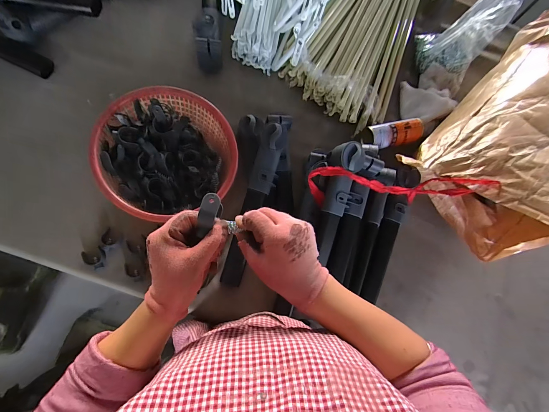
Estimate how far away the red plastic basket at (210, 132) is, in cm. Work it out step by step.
Endpoints: (89, 155), (238, 155)
Actual span: about 35.4 cm
Span in the image = 238 - 89 = 149 px
Focal length: about 260 px
Distance from the camera = focal length * actual span / span in the image = 260 * 35.4 / 149 = 61.8 cm
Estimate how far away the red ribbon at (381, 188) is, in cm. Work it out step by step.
Endpoints: (308, 185), (499, 185)
Actual span: about 45.0 cm
Span in the image = 499 - 308 = 191 px
Distance from the camera = focal length * actual span / span in the image = 260 * 45.0 / 191 = 61.3 cm
